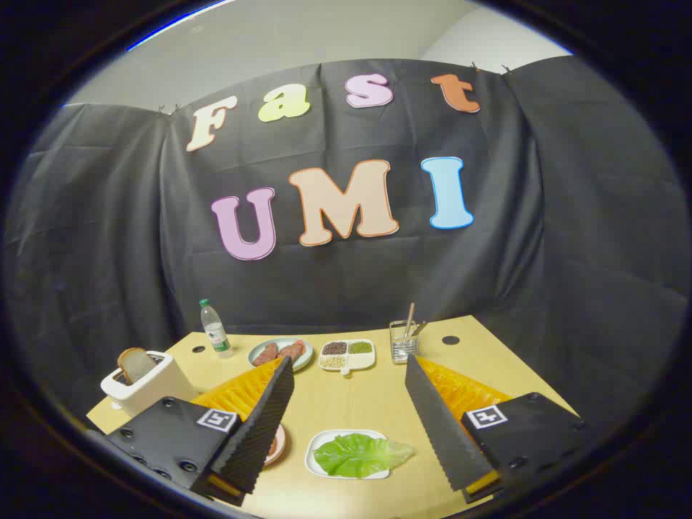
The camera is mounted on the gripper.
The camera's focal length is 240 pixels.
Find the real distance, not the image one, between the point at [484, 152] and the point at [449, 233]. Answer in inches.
16.2 in
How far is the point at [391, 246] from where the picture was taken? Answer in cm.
The camera is 82.3 cm from the point at [391, 246].
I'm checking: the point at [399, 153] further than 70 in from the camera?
nope
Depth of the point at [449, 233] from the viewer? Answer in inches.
Roughly 31.0 in from the viewpoint.
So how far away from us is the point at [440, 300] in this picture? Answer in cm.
I'd estimate 80.4 cm.
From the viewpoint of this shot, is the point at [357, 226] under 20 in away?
nope
